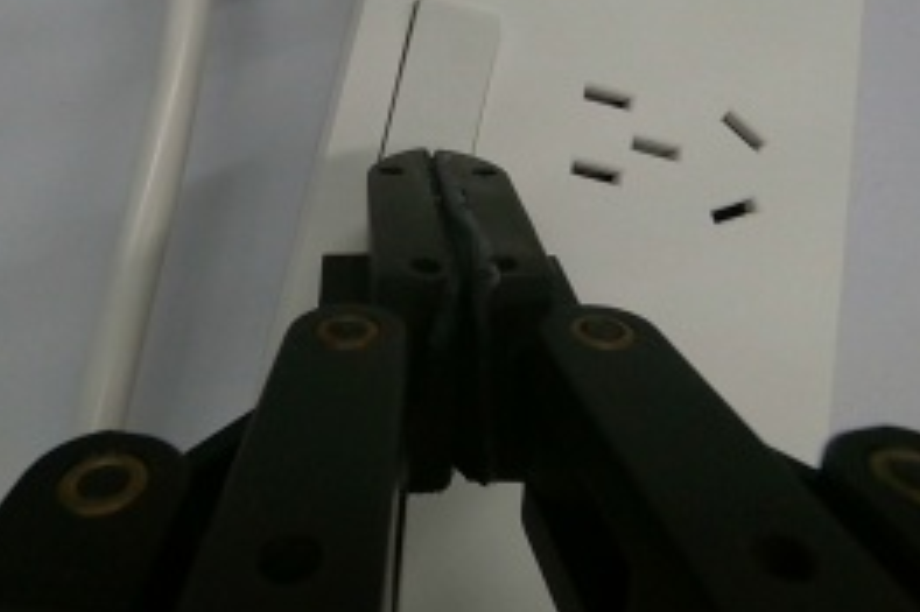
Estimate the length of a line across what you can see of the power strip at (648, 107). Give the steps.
Physical span ≈ 8.6 cm
Edges: (344, 81), (852, 125)
Span in the image = sqrt((852 - 344)^2 + (125 - 81)^2) = 510 px
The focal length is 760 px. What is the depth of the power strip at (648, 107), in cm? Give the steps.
Distance = focal length * physical span / span in the image = 760 * 8.6 / 510 = 12.8 cm
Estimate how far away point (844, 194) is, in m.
0.124
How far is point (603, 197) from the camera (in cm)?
11.9
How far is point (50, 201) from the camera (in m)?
0.133
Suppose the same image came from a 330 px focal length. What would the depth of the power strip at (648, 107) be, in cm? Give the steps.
Distance = focal length * physical span / span in the image = 330 * 8.6 / 510 = 5.6 cm
